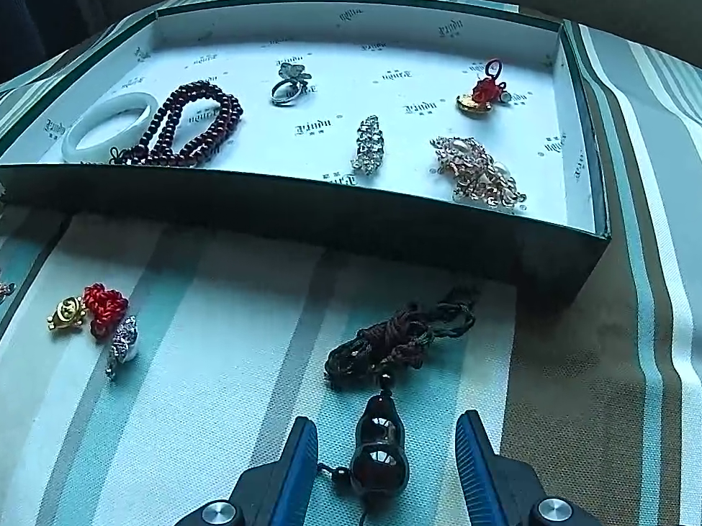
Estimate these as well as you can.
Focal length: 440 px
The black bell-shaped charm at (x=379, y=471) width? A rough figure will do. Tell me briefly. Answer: The black bell-shaped charm at (x=379, y=471) measures 13 millimetres across.
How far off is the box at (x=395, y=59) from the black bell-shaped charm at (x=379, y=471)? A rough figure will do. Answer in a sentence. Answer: The black bell-shaped charm at (x=379, y=471) and the box at (x=395, y=59) sit about 259 millimetres from each other.
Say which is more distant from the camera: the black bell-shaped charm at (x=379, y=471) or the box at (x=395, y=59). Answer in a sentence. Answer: Of the black bell-shaped charm at (x=379, y=471) and the box at (x=395, y=59), the one farther from the camera is the box.
